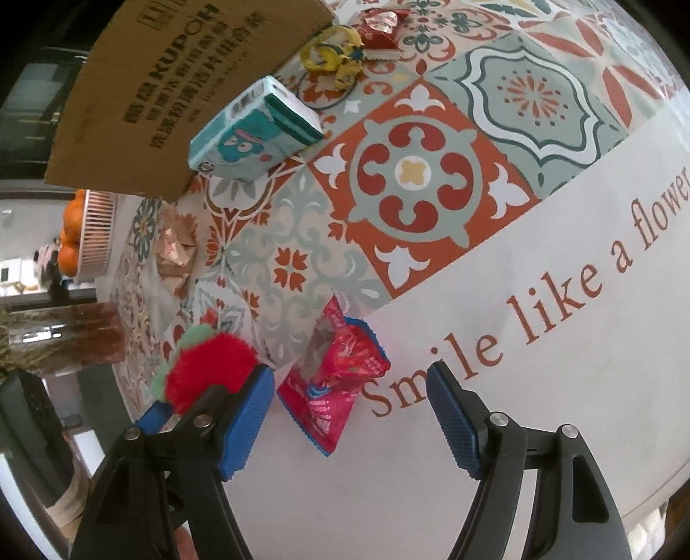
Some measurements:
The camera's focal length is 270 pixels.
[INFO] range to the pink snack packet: 0.124 m
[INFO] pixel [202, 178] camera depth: 0.203 m
